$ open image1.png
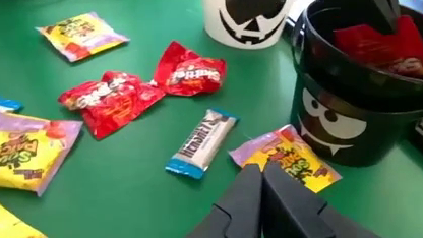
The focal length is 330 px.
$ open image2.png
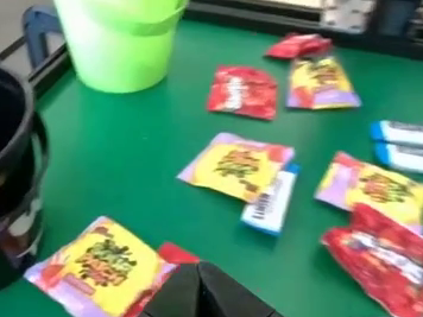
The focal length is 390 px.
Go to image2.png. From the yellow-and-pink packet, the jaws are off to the right as seen in the photo.
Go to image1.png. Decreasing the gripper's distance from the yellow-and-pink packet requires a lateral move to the right.
